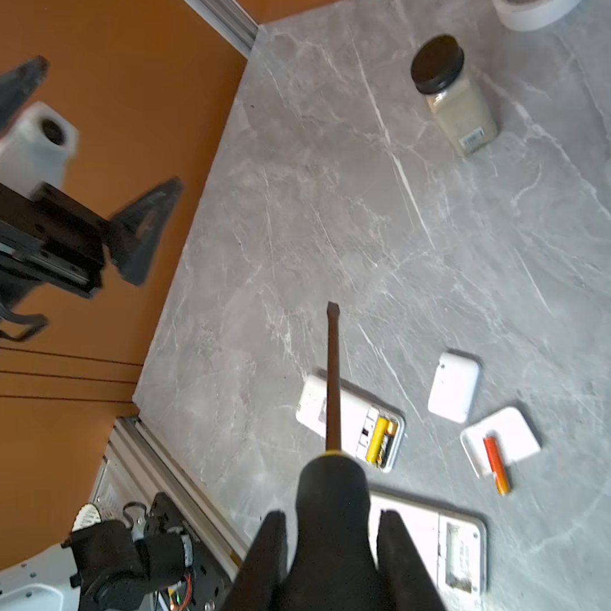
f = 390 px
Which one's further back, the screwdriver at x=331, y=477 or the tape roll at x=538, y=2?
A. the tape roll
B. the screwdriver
A
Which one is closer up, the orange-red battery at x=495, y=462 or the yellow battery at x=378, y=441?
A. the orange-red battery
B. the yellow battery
A
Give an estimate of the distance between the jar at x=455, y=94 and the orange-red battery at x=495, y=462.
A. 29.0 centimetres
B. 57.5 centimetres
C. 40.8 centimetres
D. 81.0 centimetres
A
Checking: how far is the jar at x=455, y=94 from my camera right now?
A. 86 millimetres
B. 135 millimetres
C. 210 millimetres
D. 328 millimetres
D
